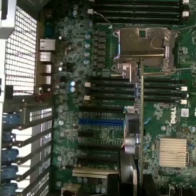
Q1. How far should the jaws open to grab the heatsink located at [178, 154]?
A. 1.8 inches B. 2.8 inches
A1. A. 1.8 inches

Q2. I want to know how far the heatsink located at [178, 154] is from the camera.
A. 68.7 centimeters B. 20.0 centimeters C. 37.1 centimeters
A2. C. 37.1 centimeters

